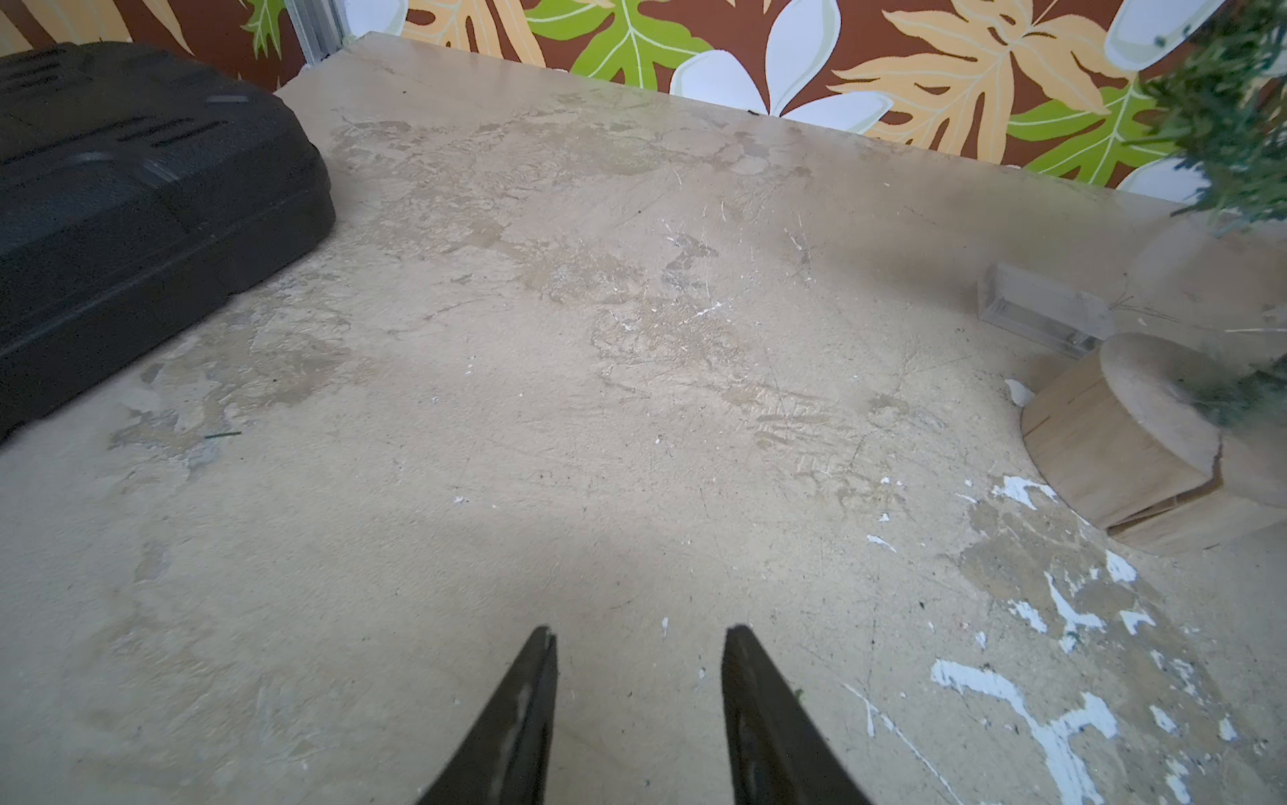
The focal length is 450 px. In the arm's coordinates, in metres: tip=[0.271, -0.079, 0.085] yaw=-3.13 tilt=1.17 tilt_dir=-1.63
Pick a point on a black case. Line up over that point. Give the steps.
Black case: pixel (167, 186)
Spot straight below the gripper: (607, 710)
Gap right in the picture ≈ -0.195 m
Gap up in the picture ≈ 0.162 m
Picture right, in the arm's axes = (cos(yaw), sin(yaw)) = (cos(-3.13), sin(-3.13)) = (-1.000, -0.012)
Picture up, in the arm's axes = (-sin(yaw), cos(yaw)) = (0.012, -1.000)
Move = gap right × picture right + gap up × picture up = -0.195 × (-1.000, -0.012) + 0.162 × (0.012, -1.000) = (0.197, -0.160) m
Goal = tip + move = (0.271, -0.079) + (0.197, -0.160) = (0.468, -0.239) m
Length of the move = √(0.197² + (-0.160)²) = 0.254 m
Lined up to begin with (within 0.02 m)? 0.254 ≥ 0.02, so no
